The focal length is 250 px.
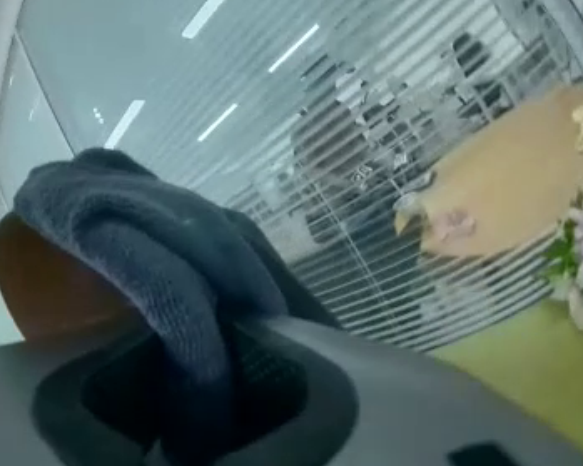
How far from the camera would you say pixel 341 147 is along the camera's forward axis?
1.304 feet

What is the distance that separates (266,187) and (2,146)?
1.548 metres

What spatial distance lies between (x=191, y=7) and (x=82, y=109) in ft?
1.465

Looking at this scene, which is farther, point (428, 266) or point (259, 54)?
point (428, 266)

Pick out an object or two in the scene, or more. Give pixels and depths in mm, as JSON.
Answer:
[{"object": "cloth", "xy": [151, 258], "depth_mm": 82}]

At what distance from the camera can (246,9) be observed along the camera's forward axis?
320mm

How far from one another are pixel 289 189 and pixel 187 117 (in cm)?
24.6

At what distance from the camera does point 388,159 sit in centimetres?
38.9

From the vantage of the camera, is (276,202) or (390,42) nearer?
(390,42)

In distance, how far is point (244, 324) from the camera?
0.092 m

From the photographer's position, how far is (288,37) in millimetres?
334

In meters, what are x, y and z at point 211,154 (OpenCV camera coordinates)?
(-0.150, -0.151, 0.453)

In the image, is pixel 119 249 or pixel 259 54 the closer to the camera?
pixel 119 249

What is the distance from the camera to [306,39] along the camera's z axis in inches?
13.03

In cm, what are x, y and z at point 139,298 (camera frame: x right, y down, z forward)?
(-5.2, 2.6, 7.9)

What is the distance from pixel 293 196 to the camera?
1.484ft

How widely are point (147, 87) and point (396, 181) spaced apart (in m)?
0.516

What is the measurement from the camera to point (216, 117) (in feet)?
1.373
